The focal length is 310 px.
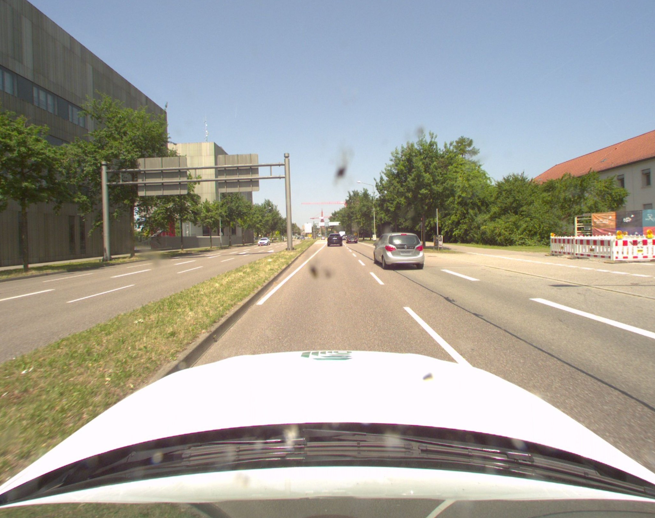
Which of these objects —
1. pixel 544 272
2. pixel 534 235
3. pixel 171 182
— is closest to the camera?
pixel 544 272

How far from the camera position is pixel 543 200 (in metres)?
30.2

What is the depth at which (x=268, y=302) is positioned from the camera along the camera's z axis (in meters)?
7.21

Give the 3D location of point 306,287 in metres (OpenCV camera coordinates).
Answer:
(-0.61, 0.80, 9.06)

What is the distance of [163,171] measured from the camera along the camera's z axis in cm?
2411

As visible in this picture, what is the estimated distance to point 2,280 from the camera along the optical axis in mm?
15020

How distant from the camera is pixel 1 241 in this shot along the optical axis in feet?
74.8

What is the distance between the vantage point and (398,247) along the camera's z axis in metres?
12.7

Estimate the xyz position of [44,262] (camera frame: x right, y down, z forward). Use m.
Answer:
(-24.28, 0.28, 26.47)

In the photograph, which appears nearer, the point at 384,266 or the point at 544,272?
the point at 544,272

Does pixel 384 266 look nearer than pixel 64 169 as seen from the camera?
Yes

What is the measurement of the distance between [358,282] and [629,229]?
22.7 metres

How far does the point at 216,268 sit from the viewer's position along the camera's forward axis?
15.3 metres

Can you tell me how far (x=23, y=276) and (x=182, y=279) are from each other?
37.5 ft

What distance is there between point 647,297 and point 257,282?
9.34 m

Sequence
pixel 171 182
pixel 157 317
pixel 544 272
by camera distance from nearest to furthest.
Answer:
pixel 157 317, pixel 544 272, pixel 171 182

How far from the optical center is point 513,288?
8.66 metres

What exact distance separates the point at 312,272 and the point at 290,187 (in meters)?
13.3

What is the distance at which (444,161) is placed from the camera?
85.1ft

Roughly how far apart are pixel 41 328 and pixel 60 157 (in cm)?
1640

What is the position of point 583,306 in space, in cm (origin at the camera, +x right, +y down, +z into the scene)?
(511, 92, 645)

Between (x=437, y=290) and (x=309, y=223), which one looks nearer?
(x=437, y=290)

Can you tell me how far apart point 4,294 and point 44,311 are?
5.87m
